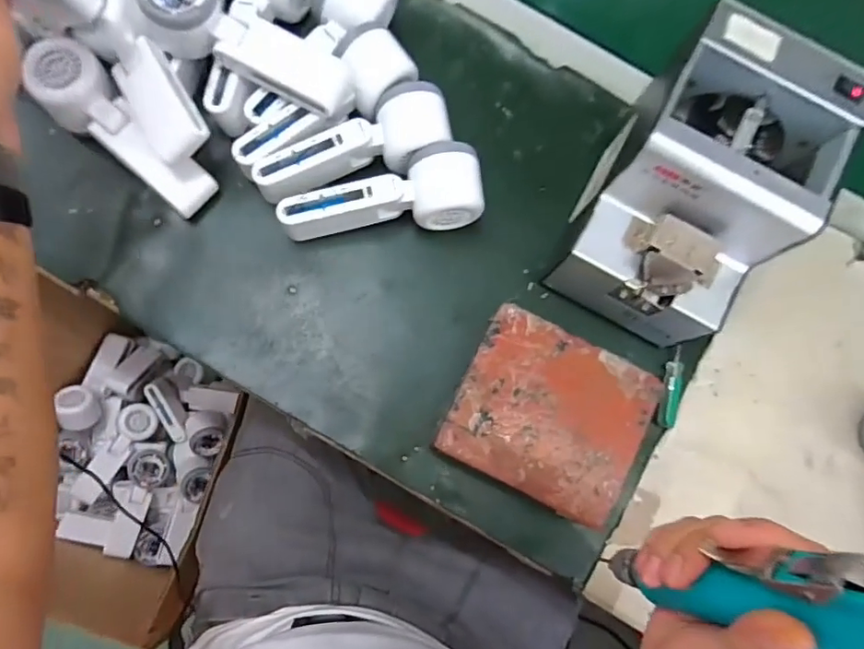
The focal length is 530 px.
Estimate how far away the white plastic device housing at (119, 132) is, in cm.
44.2
